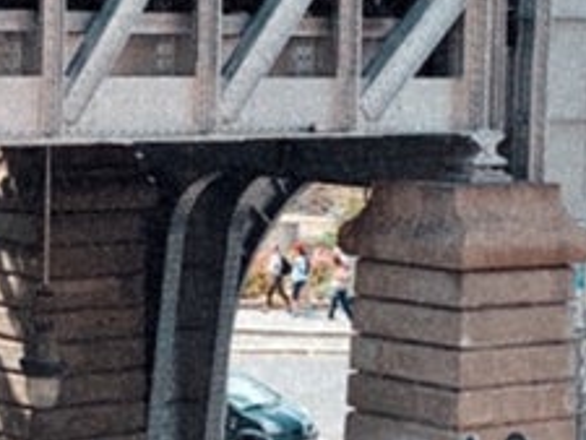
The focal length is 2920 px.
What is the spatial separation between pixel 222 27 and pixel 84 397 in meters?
8.03

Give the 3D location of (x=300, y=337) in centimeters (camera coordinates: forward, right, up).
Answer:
(5125, 14, -205)

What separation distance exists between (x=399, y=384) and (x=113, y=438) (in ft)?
21.9

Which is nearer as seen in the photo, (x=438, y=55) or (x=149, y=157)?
(x=438, y=55)

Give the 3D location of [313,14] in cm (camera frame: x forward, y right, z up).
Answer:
(2266, 16, 159)

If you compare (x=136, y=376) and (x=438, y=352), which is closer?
(x=438, y=352)

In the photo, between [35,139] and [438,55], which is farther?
[438,55]

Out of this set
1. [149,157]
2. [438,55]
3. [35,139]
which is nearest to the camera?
[35,139]

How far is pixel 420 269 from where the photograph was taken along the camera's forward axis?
22.6 metres

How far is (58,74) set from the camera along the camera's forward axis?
65.0 feet

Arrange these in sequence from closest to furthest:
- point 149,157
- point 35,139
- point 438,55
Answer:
point 35,139 < point 438,55 < point 149,157

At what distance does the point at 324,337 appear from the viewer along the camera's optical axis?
51.3 meters

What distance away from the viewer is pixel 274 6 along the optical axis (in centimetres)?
2121

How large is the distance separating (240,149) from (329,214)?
3786 cm

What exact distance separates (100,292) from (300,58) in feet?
22.8

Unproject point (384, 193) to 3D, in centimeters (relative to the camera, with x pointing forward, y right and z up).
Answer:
(2313, 72, 21)

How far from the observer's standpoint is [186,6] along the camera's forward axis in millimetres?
21698

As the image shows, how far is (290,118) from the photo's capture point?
70.6 ft

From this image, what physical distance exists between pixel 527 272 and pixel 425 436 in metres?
1.53

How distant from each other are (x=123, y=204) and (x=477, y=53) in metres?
6.52

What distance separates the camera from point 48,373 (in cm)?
2720

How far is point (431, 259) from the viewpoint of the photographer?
22.3m

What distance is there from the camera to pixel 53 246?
1108 inches
